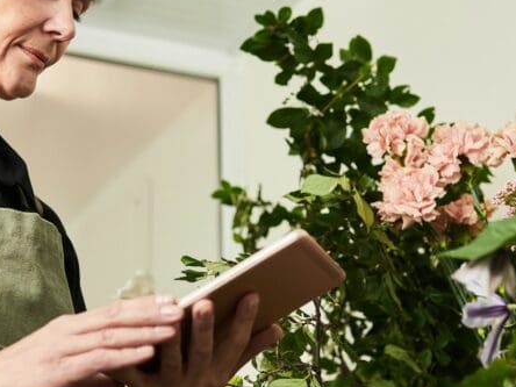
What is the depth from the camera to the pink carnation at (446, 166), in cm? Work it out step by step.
Edge pixels: (443, 143), (443, 185)
Real size across the view ≈ 6.1 cm
Size in the image = 185 - 143 = 42 px
Focal length ≈ 1040 px
Depth = focal length × real size / size in the image = 1040 × 6.1 / 42 = 151.0 cm
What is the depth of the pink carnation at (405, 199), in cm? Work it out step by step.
Edge pixels: (380, 191), (445, 191)
Real size across the view ≈ 9.4 cm
Size in the image = 445 - 380 = 65 px
Depth = focal length × real size / size in the image = 1040 × 9.4 / 65 = 150.4 cm
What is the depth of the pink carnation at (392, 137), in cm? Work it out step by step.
Edge pixels: (362, 133), (429, 133)
Real size across the view ≈ 10.1 cm
Size in the image = 429 - 362 = 67 px
Depth = focal length × real size / size in the image = 1040 × 10.1 / 67 = 156.8 cm
